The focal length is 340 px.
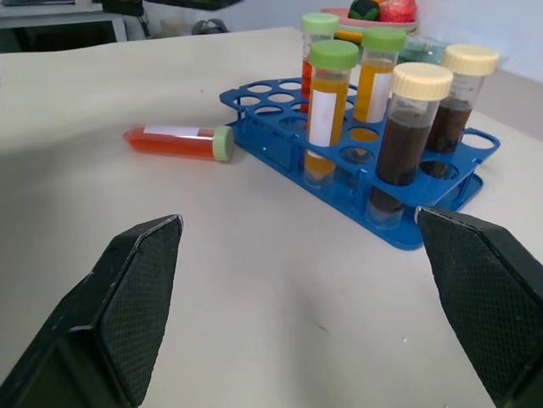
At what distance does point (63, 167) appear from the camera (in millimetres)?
324

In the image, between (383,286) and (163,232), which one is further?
(383,286)

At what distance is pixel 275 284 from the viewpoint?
0.218 meters

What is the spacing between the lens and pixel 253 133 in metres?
0.348

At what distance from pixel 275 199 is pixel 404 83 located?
0.136 m

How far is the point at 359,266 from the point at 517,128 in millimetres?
305

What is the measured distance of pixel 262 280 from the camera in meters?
0.219

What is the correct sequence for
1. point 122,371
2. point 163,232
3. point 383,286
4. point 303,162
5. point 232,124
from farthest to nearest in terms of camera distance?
point 232,124
point 303,162
point 383,286
point 163,232
point 122,371

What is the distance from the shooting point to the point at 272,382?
0.170m

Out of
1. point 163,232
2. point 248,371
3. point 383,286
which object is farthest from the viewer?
point 383,286

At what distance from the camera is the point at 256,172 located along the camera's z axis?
32.1 cm

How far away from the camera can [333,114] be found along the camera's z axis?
25.7cm

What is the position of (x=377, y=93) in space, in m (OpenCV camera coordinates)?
(0.097, -0.097, 0.293)

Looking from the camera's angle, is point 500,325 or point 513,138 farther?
point 513,138

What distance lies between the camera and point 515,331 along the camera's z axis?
6.1 centimetres

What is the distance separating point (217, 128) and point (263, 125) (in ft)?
0.156

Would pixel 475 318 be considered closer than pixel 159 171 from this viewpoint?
Yes

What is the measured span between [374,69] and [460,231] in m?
0.239

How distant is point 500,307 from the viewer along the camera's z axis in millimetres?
65

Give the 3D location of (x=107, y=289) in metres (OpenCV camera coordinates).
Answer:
(-0.029, 0.015, 0.061)

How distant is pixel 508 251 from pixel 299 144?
22.1cm

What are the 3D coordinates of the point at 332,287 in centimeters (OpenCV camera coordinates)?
(4.2, 5.4, 21.6)

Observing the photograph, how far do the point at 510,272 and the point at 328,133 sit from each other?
0.214 meters
